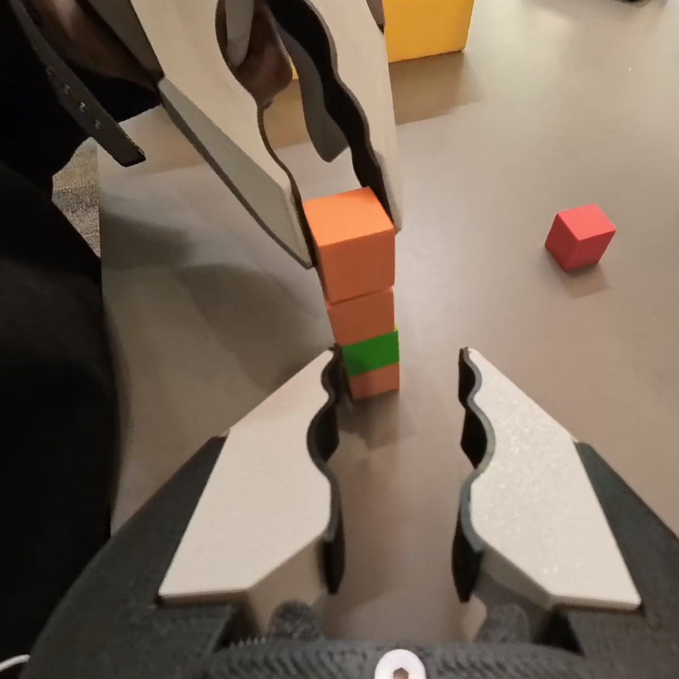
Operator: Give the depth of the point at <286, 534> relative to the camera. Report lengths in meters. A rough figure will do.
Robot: 0.07 meters
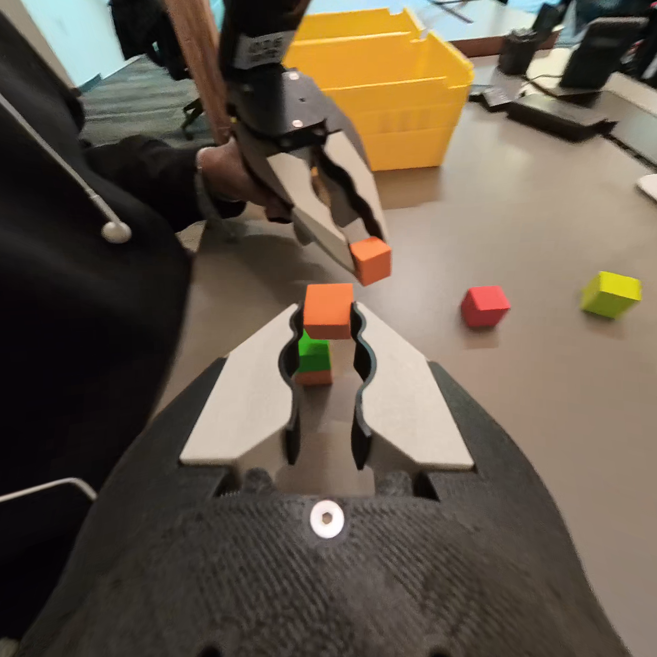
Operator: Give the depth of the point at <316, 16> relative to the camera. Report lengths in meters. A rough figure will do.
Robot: 0.54 meters
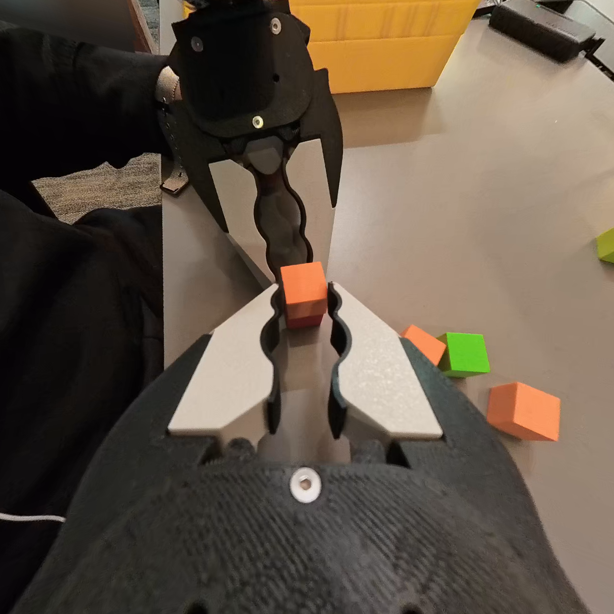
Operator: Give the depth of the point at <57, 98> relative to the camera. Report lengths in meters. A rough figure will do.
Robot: 0.22 meters
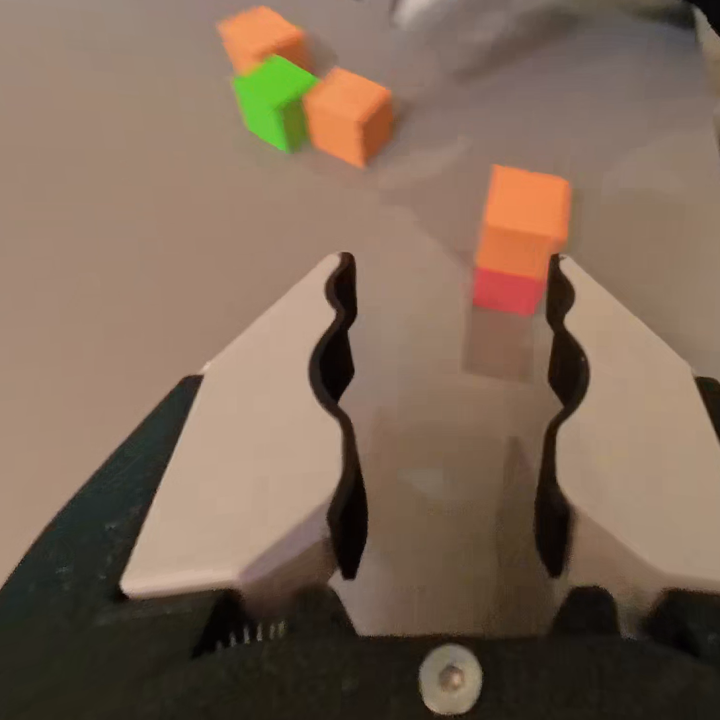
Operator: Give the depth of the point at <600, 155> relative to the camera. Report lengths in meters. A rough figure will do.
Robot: 0.23 meters
